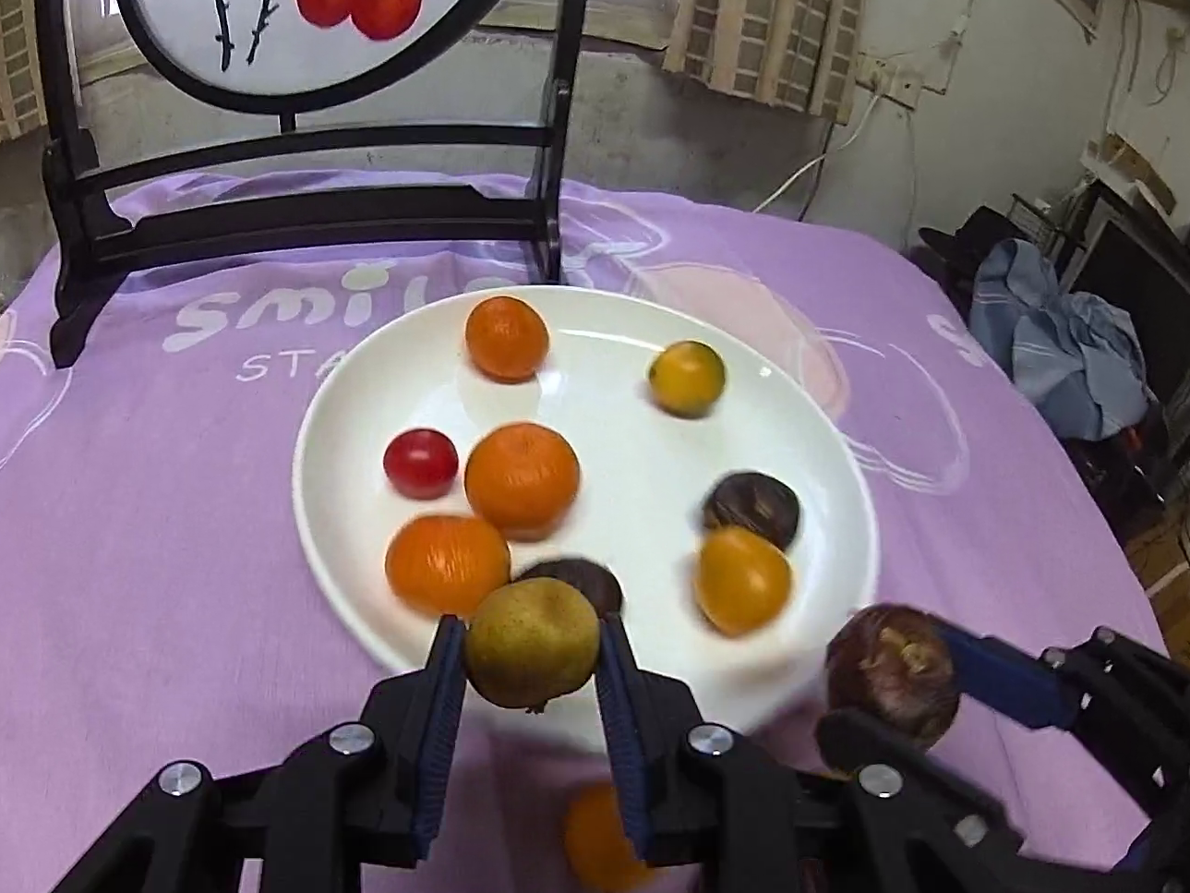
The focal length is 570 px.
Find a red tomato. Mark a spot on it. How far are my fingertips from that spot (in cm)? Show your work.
Where the fingertips would meet: pixel (527, 642), depth ≈ 13.1 cm
Red tomato: pixel (421, 463), depth ≈ 22.6 cm
Ahead = object depth − fingertip depth = 22.6 − 13.1 = 9.5 cm
Right of the fingertips ≈ -4.3 cm
Down from the fingertips ≈ -4.7 cm
Distance = √(ahead² + right² + down²) = √(9.5² + (-4.3)² + (-4.7)²) = 11.4 cm
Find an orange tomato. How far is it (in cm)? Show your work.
Pixel: (508, 342)
Opposite edges: (469, 316), (541, 361)
Size in the image = √((541 − 469)² + (361 − 316)²) = 85 px
Actual size ≈ 4.3 cm
Distance from the camera = focal length × actual size / size in the image = 570 × 4.3 / 85 = 28.8 cm
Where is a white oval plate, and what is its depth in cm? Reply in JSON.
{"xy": [652, 466], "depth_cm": 27.0}
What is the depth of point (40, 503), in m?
0.21
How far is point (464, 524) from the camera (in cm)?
19.2
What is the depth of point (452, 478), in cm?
23.3
